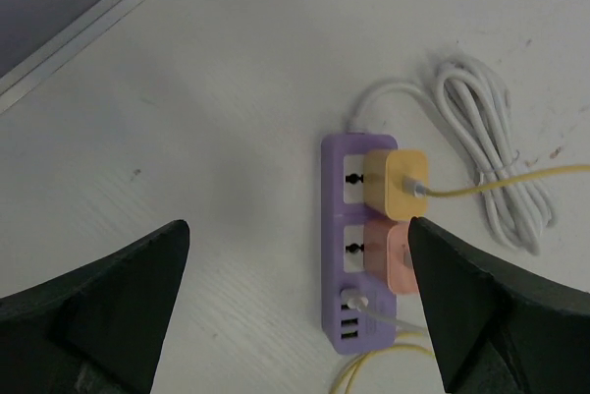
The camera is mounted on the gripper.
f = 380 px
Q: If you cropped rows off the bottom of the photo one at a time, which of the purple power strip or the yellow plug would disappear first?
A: the purple power strip
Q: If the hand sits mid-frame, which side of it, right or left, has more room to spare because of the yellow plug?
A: left
